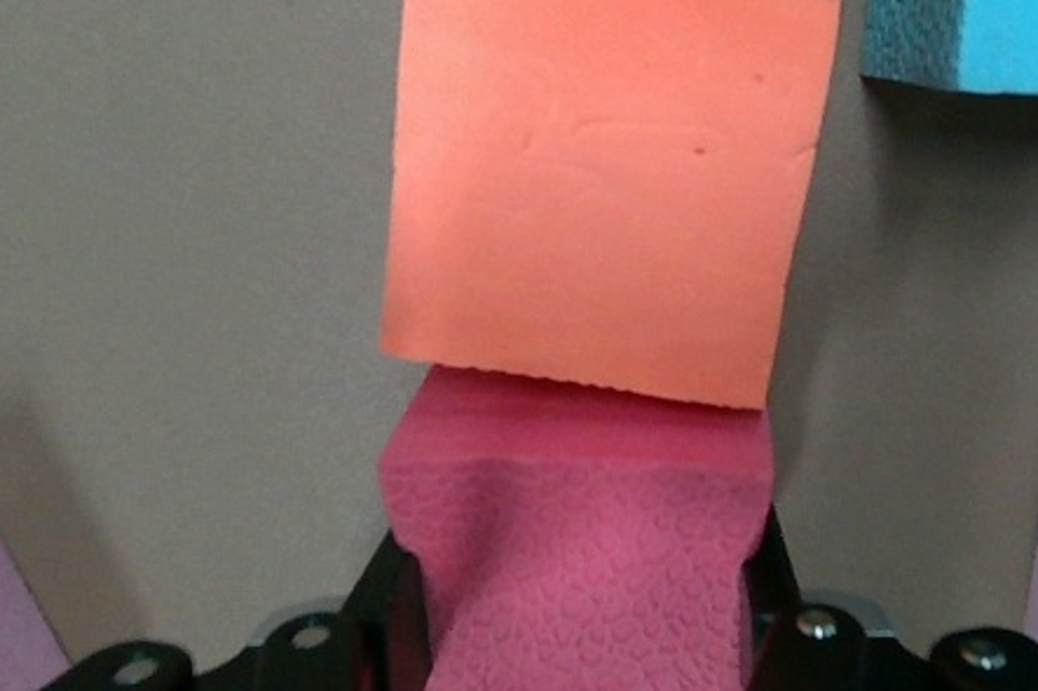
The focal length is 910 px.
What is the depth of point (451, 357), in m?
0.127
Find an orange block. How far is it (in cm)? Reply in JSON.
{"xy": [608, 115], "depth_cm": 11.9}
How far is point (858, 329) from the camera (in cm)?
19.6
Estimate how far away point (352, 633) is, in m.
0.113
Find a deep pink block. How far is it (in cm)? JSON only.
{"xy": [582, 523], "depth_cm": 12.8}
